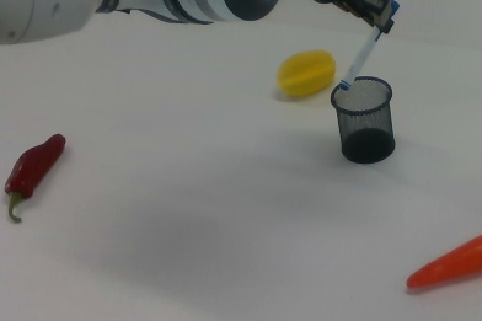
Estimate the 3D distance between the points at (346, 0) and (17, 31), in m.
0.454
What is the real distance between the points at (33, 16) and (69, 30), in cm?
4.5
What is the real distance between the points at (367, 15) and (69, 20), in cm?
45.3
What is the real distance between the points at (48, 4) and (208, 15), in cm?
23.1
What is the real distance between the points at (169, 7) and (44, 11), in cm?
24.0
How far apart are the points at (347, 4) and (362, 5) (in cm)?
1.9
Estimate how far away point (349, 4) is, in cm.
96.3
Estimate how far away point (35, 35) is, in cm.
61.5
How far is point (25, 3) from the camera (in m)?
0.588
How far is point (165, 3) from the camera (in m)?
0.831
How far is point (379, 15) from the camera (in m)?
0.944
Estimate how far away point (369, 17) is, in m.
0.993
